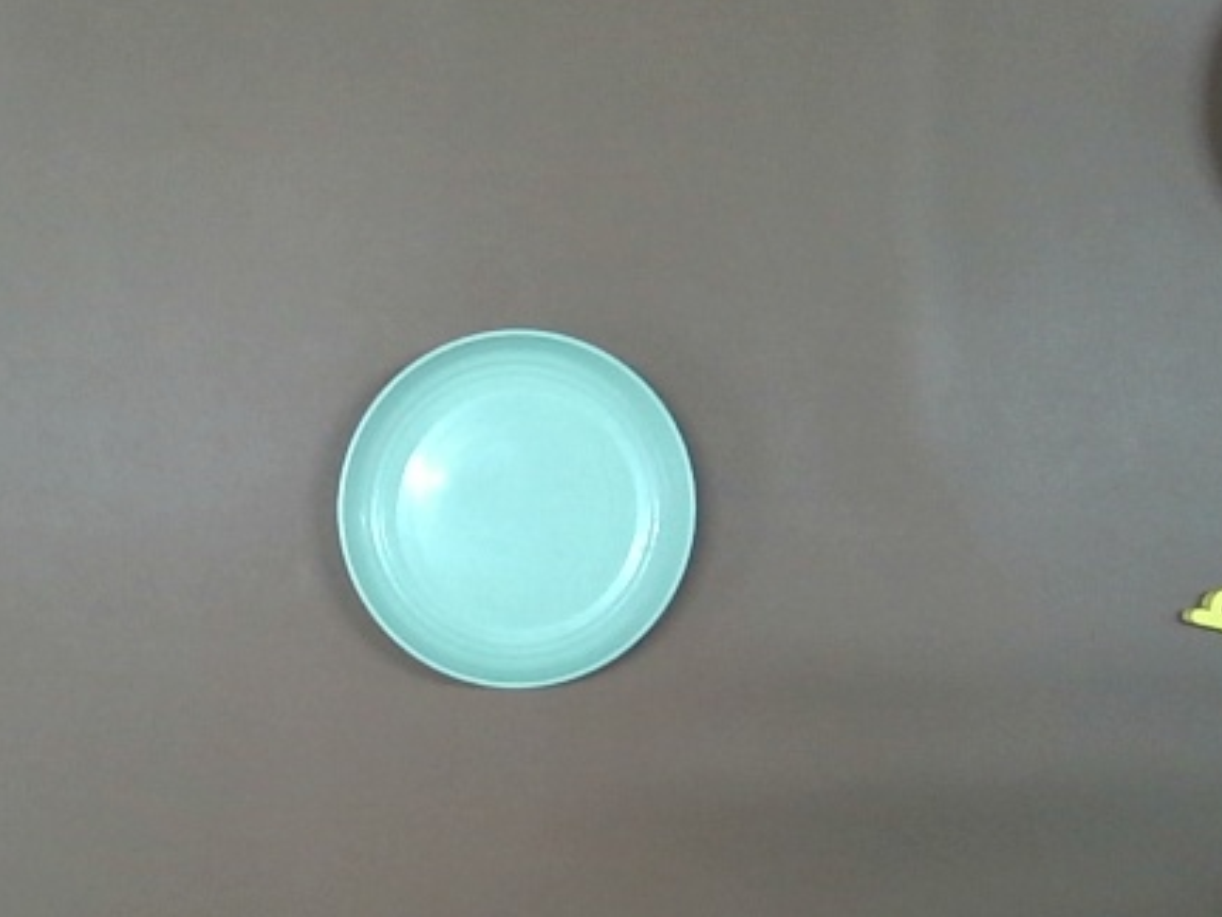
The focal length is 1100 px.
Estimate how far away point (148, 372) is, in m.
0.64
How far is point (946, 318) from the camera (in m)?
0.62
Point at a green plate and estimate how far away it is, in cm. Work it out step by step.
Location: (369, 561)
Opposite edges: (337, 532), (694, 487)
Span in the image = √((694 - 337)² + (532 - 487)²) = 360 px
True span ≈ 20.1 cm
Distance = focal length × true span / span in the image = 1100 × 20.1 / 360 = 61.4 cm
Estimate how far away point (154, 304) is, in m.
0.64
